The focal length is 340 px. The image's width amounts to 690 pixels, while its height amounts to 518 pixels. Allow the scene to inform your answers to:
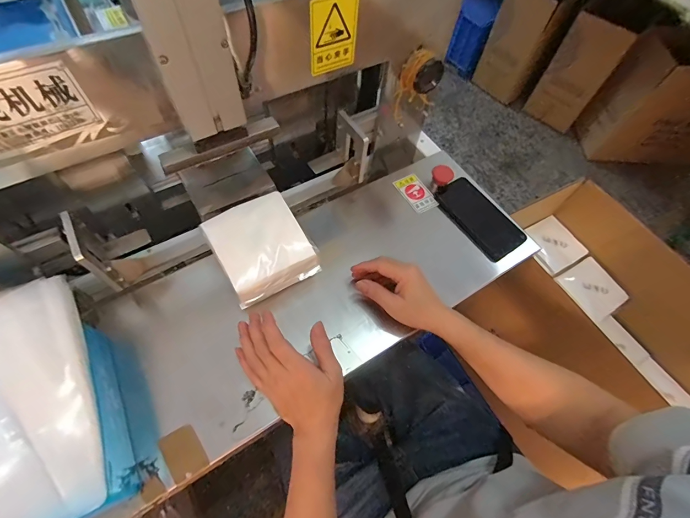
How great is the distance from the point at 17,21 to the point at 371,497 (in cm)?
127.7

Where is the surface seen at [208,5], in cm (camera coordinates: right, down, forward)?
(-11.0, -20.4, 27.3)

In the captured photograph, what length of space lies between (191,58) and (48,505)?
444 mm

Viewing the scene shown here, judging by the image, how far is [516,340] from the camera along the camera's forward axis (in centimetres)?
68.8

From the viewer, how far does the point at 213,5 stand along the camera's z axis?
27.5cm

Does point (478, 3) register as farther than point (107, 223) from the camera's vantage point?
Yes

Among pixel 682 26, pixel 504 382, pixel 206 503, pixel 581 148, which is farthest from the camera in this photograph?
pixel 581 148

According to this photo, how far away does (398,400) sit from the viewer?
0.619 metres

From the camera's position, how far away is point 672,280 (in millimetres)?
643

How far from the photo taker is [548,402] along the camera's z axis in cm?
41.2

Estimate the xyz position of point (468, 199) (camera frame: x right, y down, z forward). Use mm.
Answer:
(219, -106, 601)

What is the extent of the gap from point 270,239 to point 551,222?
26.95 inches

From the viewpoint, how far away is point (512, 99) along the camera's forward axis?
2.027 metres

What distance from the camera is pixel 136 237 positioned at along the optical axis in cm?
48.0

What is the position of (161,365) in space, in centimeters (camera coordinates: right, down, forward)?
(-28.6, 16.6, 52.8)

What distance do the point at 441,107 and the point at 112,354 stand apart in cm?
194.6

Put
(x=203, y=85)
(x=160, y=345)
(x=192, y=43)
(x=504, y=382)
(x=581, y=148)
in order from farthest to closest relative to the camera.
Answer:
1. (x=581, y=148)
2. (x=160, y=345)
3. (x=504, y=382)
4. (x=203, y=85)
5. (x=192, y=43)

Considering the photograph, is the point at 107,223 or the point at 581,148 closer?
the point at 107,223

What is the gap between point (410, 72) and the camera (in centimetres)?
48.1

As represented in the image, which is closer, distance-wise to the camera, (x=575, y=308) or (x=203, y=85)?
(x=203, y=85)

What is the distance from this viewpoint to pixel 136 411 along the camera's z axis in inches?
16.93

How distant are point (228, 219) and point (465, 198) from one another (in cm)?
40.3

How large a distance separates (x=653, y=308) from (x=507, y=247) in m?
0.413
